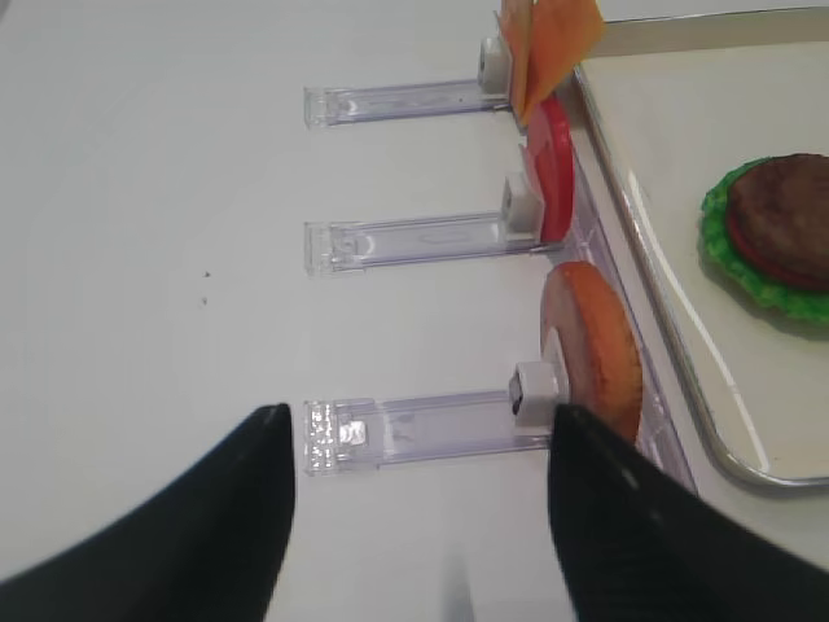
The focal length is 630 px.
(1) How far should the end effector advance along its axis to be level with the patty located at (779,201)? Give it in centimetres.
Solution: 24.4 cm
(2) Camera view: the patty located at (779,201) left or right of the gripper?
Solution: Right
